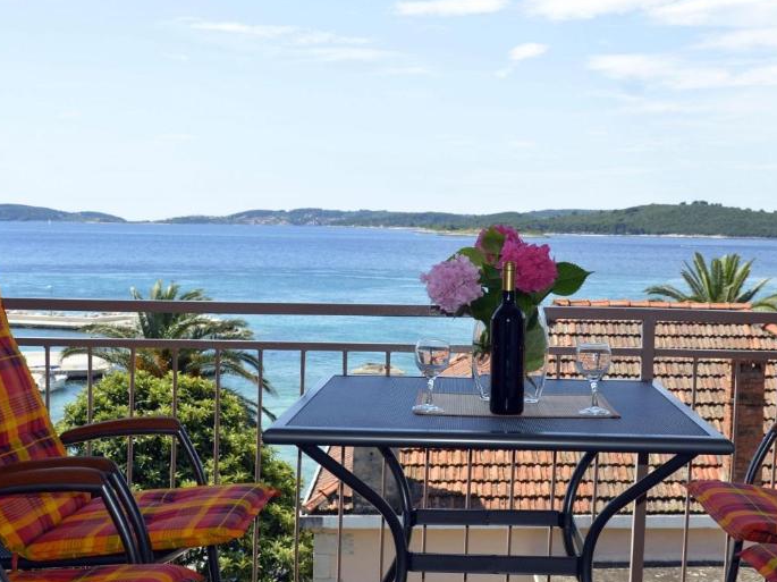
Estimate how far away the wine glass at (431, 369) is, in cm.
260.2
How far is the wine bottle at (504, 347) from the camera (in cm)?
246.7
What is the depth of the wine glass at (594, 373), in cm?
257.4
